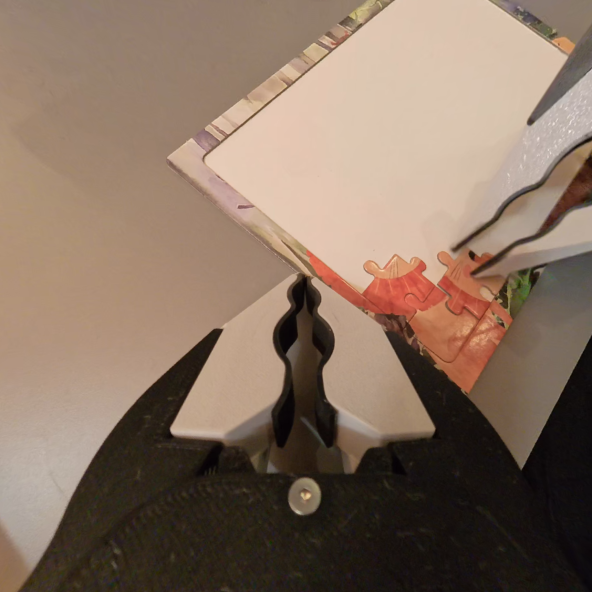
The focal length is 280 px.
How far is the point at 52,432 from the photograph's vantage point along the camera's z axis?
13.0 centimetres

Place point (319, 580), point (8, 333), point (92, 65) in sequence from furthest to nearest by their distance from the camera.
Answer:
point (92, 65) > point (8, 333) > point (319, 580)

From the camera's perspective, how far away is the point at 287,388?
75 mm

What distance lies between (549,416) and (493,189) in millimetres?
129

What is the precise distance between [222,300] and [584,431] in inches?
8.20

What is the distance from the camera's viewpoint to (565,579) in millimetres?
40

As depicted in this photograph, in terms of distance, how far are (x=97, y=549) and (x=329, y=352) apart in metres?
0.07

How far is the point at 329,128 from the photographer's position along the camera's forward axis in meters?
0.19

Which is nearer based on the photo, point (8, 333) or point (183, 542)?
point (183, 542)

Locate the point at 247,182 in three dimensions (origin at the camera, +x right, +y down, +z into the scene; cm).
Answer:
(-2.8, -6.9, 17.3)

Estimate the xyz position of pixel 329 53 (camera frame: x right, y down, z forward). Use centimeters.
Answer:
(2.5, -17.3, 20.5)

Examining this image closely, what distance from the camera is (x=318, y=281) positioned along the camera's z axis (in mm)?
126

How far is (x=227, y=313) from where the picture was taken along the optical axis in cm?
15.1

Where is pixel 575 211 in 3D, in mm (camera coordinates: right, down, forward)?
(126, -37, 120)

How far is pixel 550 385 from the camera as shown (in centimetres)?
15.0

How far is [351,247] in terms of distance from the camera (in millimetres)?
166

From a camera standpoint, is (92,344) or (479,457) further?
(92,344)

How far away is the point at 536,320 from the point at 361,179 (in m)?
0.14

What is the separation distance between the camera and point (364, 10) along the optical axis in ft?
0.72

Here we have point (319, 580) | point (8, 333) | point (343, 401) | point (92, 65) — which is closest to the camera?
point (319, 580)

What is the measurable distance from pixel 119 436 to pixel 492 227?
0.709 feet

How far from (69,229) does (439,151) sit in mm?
231

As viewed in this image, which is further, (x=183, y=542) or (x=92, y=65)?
(x=92, y=65)
